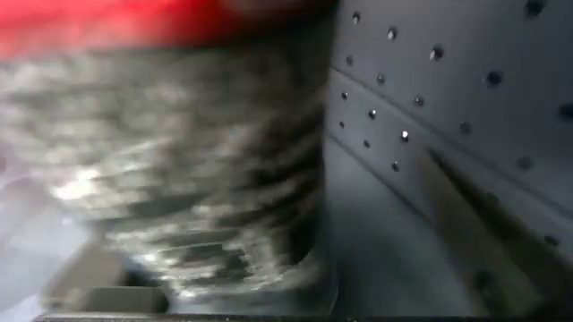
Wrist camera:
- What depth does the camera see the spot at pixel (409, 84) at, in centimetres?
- 14.8 centimetres
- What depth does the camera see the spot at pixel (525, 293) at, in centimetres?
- 6.8 centimetres
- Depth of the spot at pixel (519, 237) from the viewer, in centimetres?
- 7.5 centimetres
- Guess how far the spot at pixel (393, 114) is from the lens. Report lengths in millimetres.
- 166 millimetres
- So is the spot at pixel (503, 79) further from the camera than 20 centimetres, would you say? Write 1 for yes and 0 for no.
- 0
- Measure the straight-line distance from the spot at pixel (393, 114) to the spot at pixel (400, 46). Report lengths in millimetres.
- 38 millimetres
